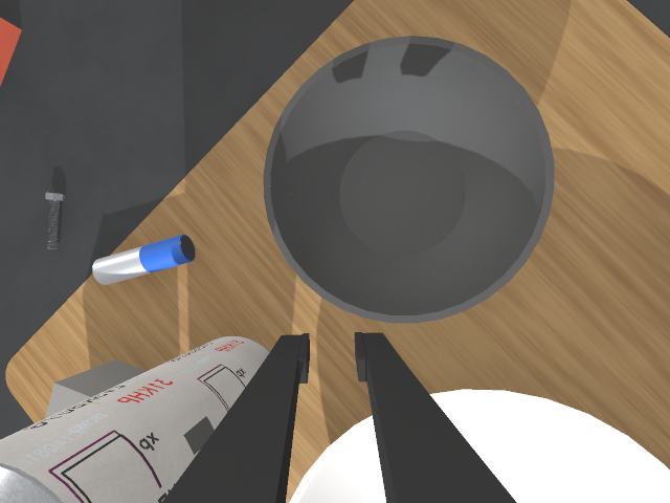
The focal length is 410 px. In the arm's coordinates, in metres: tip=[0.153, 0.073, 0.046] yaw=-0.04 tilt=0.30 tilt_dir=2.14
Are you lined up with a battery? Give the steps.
Battery: pixel (143, 260)
Spot straight below the gripper: (357, 310)
Offset right in the picture ≈ -0.103 m
Offset up in the picture ≈ 0.027 m
Picture right, in the arm's axes = (cos(yaw), sin(yaw)) = (cos(-0.04), sin(-0.04)) = (0.999, -0.040)
Picture up, in the arm's axes = (-sin(yaw), cos(yaw)) = (0.040, 0.999)
Move = offset right × picture right + offset up × picture up = -0.103 × (0.999, -0.040) + 0.027 × (0.040, 0.999) = (-0.102, 0.031) m
Goal = tip + move = (0.153, 0.073) + (-0.102, 0.031) = (0.051, 0.104) m
Distance to move = √((-0.102)² + 0.031²) = 0.107 m
Lined up (within 0.02 m)? 0.107 ≥ 0.02, so no
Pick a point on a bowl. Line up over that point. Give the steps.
Bowl: pixel (408, 179)
Spot straight below the gripper: (357, 310)
Offset right in the picture ≈ 0.027 m
Offset up in the picture ≈ 0.062 m
Picture right, in the arm's axes = (cos(yaw), sin(yaw)) = (cos(-0.04), sin(-0.04)) = (0.999, -0.040)
Picture up, in the arm's axes = (-sin(yaw), cos(yaw)) = (0.040, 0.999)
Move = offset right × picture right + offset up × picture up = 0.027 × (0.999, -0.040) + 0.062 × (0.040, 0.999) = (0.029, 0.061) m
Goal = tip + move = (0.153, 0.073) + (0.029, 0.061) = (0.182, 0.134) m
Distance to move = √(0.029² + 0.061²) = 0.068 m
Already lined up (within 0.02 m)? 0.068 ≥ 0.02, so no
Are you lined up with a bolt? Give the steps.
Bolt: pixel (53, 217)
Spot straight below the gripper: (357, 310)
Offset right in the picture ≈ -0.163 m
Offset up in the picture ≈ 0.052 m
Picture right, in the arm's axes = (cos(yaw), sin(yaw)) = (cos(-0.04), sin(-0.04)) = (0.999, -0.040)
Picture up, in the arm's axes = (-sin(yaw), cos(yaw)) = (0.040, 0.999)
Move = offset right × picture right + offset up × picture up = -0.163 × (0.999, -0.040) + 0.052 × (0.040, 0.999) = (-0.161, 0.058) m
Goal = tip + move = (0.153, 0.073) + (-0.161, 0.058) = (-0.008, 0.131) m
Distance to move = √((-0.161)² + 0.058²) = 0.171 m
Lined up (within 0.02 m)? 0.171 ≥ 0.02, so no
